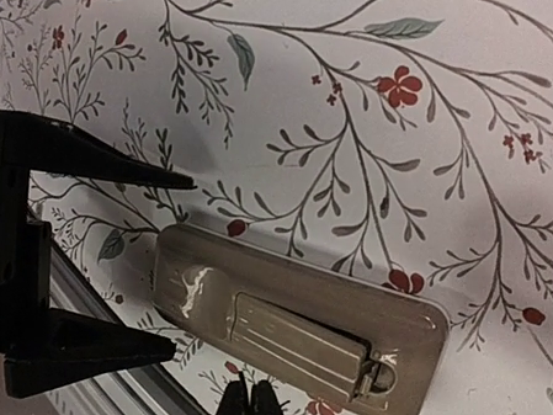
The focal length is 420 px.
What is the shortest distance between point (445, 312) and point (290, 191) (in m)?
0.076

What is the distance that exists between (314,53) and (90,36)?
16.3 centimetres

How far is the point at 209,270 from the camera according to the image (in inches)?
6.61

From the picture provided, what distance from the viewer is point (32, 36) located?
28.1cm

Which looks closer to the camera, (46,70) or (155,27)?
(155,27)

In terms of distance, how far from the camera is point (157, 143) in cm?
20.7

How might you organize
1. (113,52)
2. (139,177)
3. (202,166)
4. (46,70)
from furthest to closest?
1. (46,70)
2. (113,52)
3. (202,166)
4. (139,177)

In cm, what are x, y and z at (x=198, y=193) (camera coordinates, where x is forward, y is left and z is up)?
(19.5, 3.6, 0.6)

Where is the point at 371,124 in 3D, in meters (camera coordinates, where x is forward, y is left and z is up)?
(0.148, -0.035, 0.030)

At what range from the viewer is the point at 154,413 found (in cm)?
23.4

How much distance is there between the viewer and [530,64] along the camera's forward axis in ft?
0.380

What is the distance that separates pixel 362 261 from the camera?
0.509 ft

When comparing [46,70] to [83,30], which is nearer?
[83,30]

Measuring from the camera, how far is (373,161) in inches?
5.88

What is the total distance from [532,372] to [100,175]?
17.7cm

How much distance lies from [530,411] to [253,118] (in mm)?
162

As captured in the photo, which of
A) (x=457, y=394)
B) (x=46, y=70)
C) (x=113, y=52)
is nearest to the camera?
(x=457, y=394)

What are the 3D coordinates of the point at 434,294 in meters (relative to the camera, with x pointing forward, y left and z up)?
(0.142, -0.056, -0.032)

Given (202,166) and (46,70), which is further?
(46,70)

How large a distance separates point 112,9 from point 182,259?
0.160 m

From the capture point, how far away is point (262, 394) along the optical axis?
3.38 inches

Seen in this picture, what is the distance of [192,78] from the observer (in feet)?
0.626

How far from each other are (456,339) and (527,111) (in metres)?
0.082
